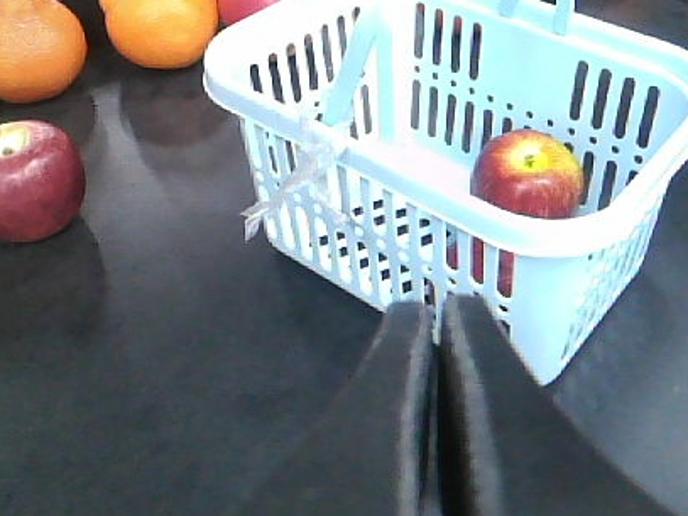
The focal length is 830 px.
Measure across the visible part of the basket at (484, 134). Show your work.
Real span: about 25.3 cm
Edge pixels: (304, 265), (628, 30)
Span in pixels = sqrt((628 - 304)^2 + (265 - 30)^2) = 400 px
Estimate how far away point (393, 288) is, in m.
0.50
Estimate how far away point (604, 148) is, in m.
0.55
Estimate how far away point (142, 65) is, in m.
0.74
